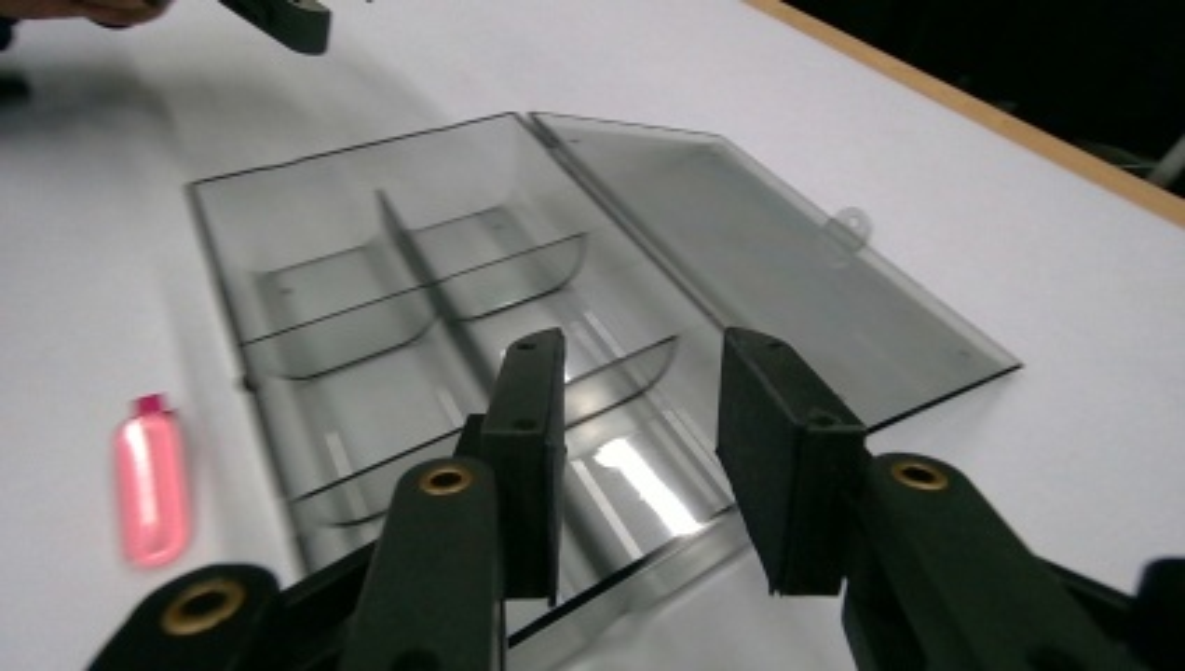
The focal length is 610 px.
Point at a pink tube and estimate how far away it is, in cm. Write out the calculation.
Position in the image: (149, 454)
Edges: (118, 484), (182, 478)
Size in the image = √((182 − 118)² + (484 − 478)²) = 64 px
Actual size ≈ 1.7 cm
Depth = focal length × actual size / size in the image = 610 × 1.7 / 64 = 16.2 cm
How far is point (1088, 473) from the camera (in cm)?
20.8
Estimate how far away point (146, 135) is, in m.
0.294
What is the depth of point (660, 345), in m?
0.196
